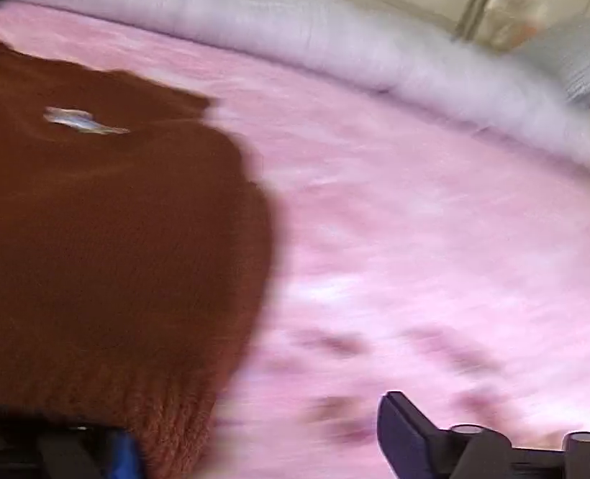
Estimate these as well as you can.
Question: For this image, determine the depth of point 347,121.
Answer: 68.1 cm.

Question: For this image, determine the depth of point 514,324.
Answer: 31.5 cm.

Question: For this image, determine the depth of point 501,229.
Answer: 50.2 cm.

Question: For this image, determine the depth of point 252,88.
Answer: 66.7 cm.

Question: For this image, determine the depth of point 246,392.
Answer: 18.1 cm.

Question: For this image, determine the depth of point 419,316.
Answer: 28.0 cm.

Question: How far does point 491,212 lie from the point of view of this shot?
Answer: 54.6 cm.

